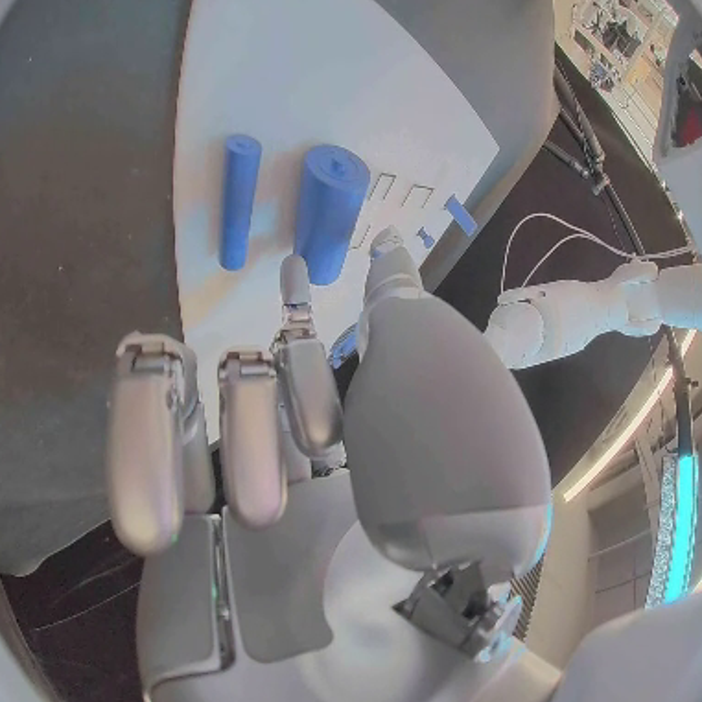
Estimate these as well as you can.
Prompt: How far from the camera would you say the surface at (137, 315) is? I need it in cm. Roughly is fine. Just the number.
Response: 10

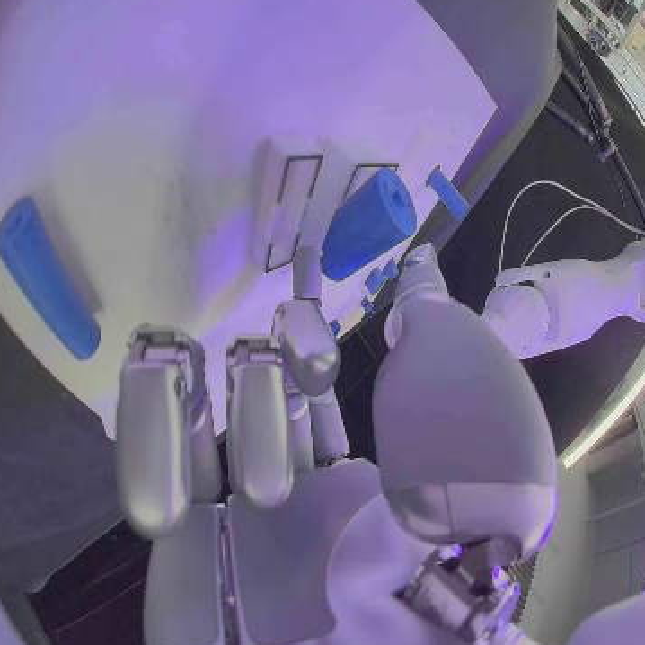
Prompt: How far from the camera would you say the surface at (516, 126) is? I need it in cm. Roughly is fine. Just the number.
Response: 29

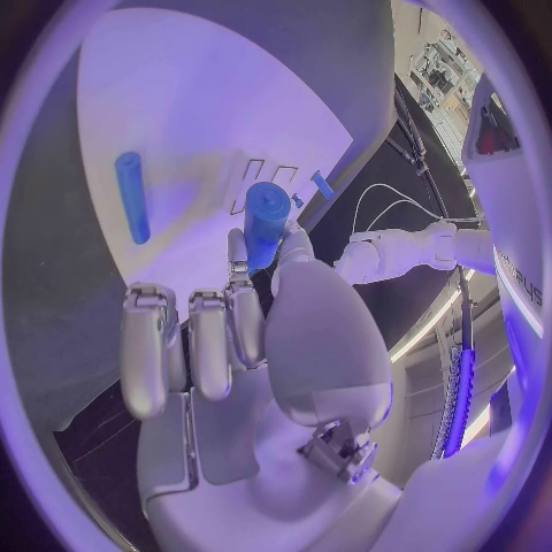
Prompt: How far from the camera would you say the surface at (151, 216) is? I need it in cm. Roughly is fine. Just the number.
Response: 9

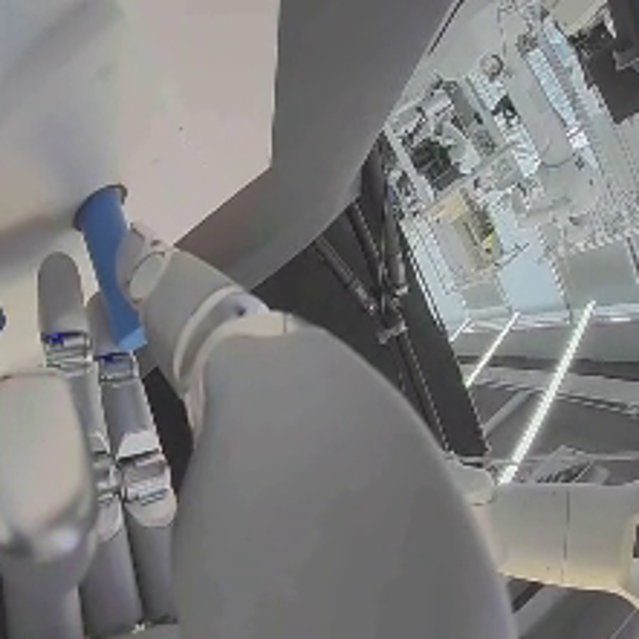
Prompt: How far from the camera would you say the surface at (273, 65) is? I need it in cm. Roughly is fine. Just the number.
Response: 15

